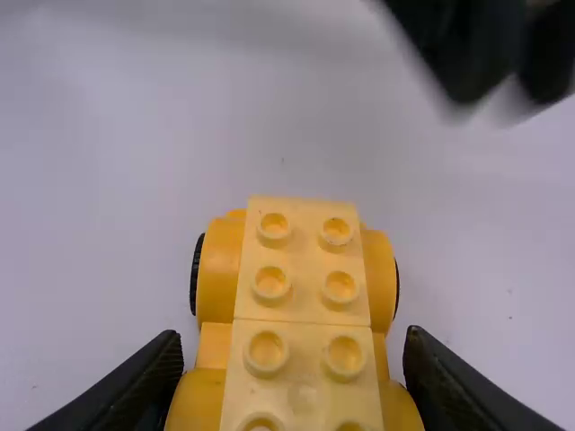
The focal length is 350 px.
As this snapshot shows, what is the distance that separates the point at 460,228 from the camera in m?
0.155

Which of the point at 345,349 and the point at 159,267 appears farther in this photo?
the point at 159,267

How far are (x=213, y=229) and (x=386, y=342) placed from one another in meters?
0.069

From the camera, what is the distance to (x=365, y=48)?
0.253 m

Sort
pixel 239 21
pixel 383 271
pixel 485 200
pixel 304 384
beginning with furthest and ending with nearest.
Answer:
pixel 239 21, pixel 485 200, pixel 383 271, pixel 304 384

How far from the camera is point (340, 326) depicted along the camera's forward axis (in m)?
0.080

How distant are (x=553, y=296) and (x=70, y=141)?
0.220m

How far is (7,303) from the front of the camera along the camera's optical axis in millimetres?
115

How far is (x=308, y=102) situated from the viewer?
0.667 feet

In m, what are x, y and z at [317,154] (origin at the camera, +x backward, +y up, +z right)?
(-0.176, 0.032, 0.014)

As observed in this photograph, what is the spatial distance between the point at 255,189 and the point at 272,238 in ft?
0.240

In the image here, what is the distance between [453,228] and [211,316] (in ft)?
0.367

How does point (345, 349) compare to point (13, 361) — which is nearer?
point (345, 349)

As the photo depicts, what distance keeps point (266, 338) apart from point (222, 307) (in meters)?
0.024

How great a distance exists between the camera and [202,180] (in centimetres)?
15.7

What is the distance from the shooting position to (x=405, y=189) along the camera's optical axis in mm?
167

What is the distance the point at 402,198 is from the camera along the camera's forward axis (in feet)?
0.534

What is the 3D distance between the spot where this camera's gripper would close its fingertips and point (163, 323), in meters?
0.047

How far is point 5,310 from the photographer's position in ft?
0.372

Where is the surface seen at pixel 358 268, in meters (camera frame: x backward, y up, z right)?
(-0.086, -0.012, 0.017)

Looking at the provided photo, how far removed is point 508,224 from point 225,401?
5.81 inches

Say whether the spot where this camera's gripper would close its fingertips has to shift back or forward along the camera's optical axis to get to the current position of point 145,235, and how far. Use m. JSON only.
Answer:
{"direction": "forward", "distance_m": 0.041}

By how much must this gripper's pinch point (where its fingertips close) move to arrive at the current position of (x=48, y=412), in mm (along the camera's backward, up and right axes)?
(-2, -19, -68)

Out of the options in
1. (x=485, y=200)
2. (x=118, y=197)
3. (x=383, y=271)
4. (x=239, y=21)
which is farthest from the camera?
(x=239, y=21)

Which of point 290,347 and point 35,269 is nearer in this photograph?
point 290,347

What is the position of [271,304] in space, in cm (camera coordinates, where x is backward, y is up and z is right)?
(-8.0, -1.9, -0.4)

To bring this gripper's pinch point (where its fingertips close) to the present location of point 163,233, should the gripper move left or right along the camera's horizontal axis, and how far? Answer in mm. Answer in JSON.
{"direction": "left", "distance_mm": 50}
